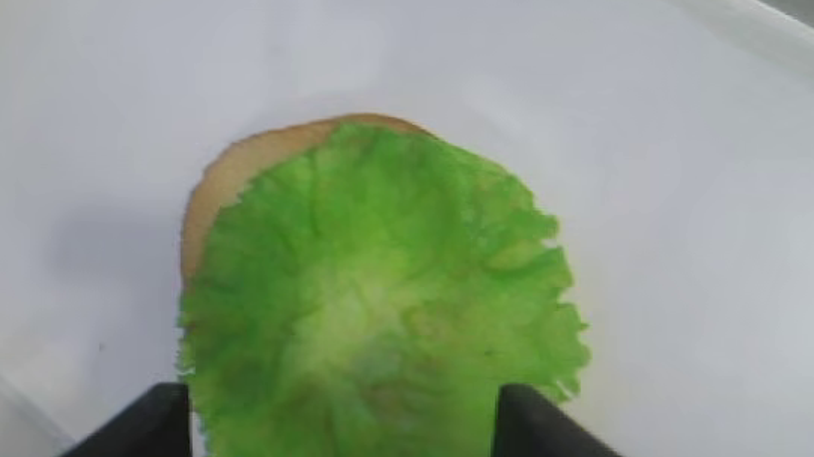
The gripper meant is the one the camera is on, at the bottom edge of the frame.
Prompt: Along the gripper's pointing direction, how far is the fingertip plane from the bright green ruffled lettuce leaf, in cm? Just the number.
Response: 8.9

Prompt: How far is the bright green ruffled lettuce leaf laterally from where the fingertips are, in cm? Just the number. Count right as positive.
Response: 1.2

